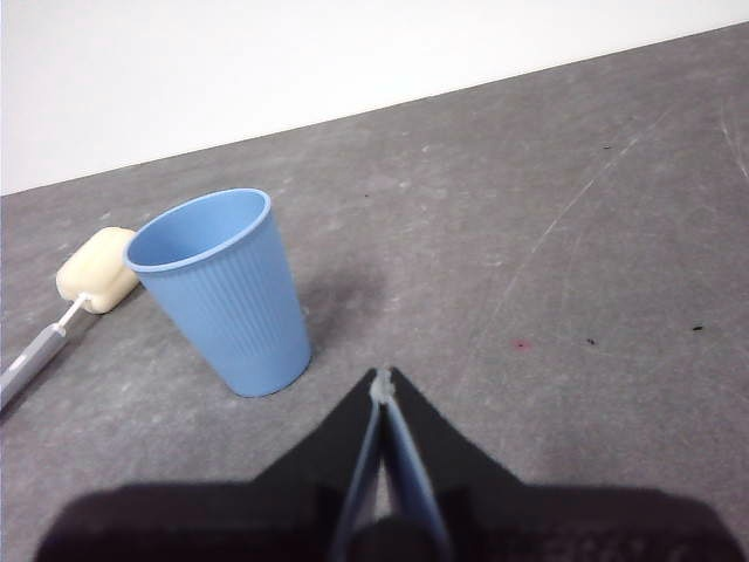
To make the blue ribbed cup's bounding box enclose the grey handle as well, do you extend it on the left or right side?
[1] right
[2] left
=> 2
After a 180-degree roll of the camera about its lens axis, is the grey handle pictured to the left or right of the blue ribbed cup?
[1] left
[2] right
=> 2
